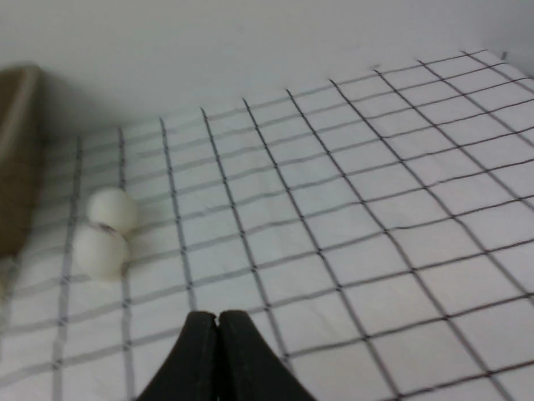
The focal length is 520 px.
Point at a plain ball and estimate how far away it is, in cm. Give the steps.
Location: (111, 205)
Endpoints: (90, 198), (137, 218)
Size in pixels = √((137 − 90)² + (218 − 198)²) = 51 px
Actual size ≈ 4.2 cm
Distance from the camera = focal length × actual size ÷ size in pixels = 520 × 4.2 ÷ 51 = 42.8 cm
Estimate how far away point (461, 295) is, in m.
0.310
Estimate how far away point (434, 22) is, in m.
0.557
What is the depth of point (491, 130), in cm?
43.7
